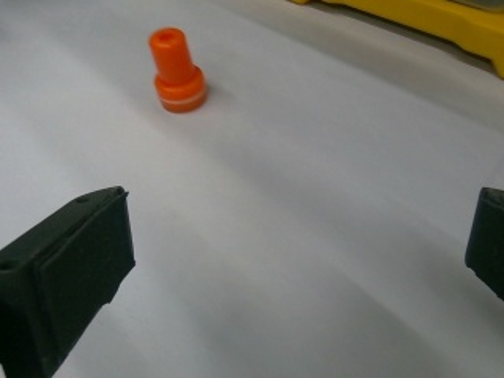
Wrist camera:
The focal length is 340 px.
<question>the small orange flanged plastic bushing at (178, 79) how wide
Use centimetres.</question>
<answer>1.9</answer>
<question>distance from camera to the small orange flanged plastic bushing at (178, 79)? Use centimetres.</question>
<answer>16.9</answer>
